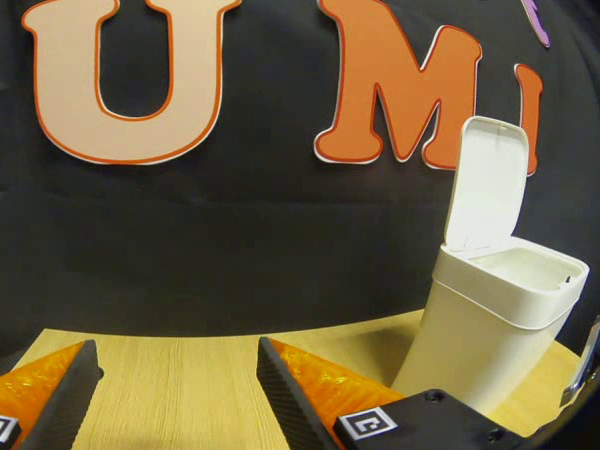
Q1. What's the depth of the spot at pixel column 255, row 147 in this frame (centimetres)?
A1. approx. 43 cm

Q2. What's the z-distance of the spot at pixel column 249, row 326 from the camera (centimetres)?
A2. approx. 56 cm

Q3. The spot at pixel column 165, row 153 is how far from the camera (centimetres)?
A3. approx. 39 cm

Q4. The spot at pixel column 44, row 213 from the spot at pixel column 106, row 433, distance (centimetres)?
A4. approx. 39 cm

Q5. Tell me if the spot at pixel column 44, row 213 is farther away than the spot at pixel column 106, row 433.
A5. yes

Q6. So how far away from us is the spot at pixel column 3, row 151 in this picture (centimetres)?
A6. approx. 31 cm

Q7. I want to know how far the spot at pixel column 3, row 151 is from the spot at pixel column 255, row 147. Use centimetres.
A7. approx. 39 cm

